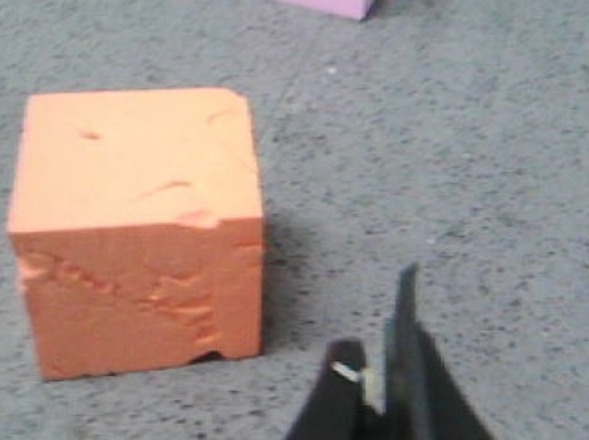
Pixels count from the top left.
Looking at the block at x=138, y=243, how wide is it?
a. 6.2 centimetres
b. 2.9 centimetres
a.
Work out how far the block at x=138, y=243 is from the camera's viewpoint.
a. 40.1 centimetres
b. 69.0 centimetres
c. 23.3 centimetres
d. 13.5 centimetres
c.
